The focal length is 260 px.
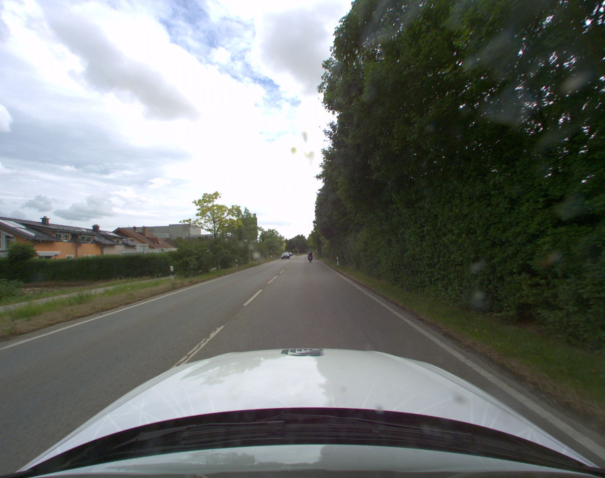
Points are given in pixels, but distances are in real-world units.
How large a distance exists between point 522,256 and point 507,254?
0.73 ft

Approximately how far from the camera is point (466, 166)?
548cm

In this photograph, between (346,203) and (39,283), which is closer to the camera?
(346,203)

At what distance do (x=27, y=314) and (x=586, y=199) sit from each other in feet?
37.8

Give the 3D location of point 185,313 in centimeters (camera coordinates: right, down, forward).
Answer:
(-310, 195, 671)

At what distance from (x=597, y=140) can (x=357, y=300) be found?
5793 millimetres

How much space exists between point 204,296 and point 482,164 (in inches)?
348

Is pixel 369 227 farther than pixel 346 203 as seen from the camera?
Yes

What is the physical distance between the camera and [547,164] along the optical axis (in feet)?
13.1

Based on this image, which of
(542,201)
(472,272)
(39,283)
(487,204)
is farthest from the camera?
(39,283)

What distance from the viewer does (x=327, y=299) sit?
7907 millimetres

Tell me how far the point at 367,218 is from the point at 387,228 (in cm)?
317

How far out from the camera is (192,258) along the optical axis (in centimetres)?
1765

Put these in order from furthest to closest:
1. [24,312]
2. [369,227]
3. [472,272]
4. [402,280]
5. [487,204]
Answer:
[369,227], [402,280], [24,312], [472,272], [487,204]

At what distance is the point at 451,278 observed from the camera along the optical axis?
671 cm

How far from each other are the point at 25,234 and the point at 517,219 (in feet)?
123

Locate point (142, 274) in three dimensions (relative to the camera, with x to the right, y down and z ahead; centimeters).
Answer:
(-1313, 288, 2099)

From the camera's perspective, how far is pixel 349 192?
10759mm

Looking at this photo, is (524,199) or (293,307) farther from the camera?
(293,307)

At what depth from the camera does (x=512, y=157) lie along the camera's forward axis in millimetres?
4717

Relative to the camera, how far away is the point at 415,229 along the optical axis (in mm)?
7938

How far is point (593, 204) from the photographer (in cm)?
333

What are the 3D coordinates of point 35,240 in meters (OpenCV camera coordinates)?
(-26.60, 0.16, 25.42)
